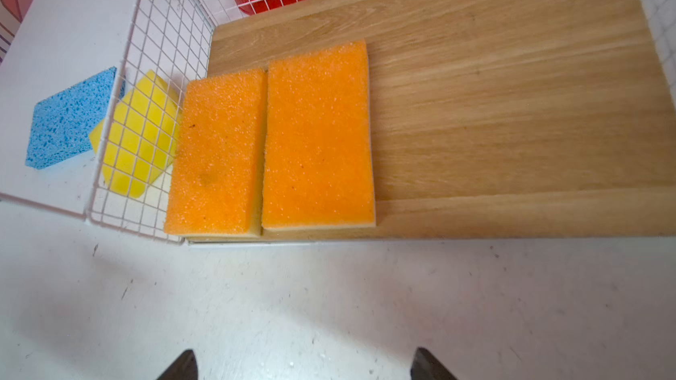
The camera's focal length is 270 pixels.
Operator: In a left-right mirrored copy of the photo, which side of the thin speckled blue sponge at pixel (69, 113) is the orange rectangular foam sponge at pixel (319, 187) on, left or right?
Robot: left
Operator: Picture this frame reflected across its horizontal center line. On which side of the orange rectangular foam sponge at pixel (319, 187), left or right, does the thin speckled blue sponge at pixel (69, 113) land?
Robot: left
